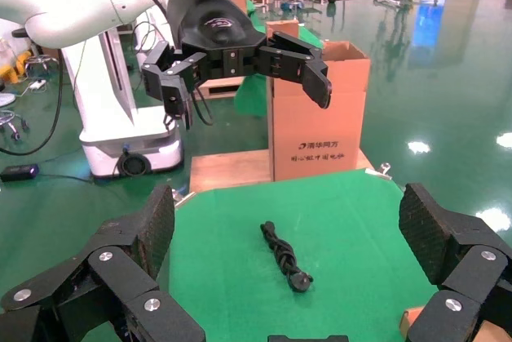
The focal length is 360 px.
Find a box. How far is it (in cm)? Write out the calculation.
Position in the image: (315, 133)
Endpoints: (267, 112), (363, 108)
Size in pixels = √((363 − 267)² + (112 − 108)²) = 96 px
True size ≈ 41.3 cm
Depth = focal length × true size / size in pixels = 360 × 41.3 / 96 = 154.9 cm
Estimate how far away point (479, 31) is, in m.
4.82
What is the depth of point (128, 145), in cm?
217.5
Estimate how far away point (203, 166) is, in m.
2.25
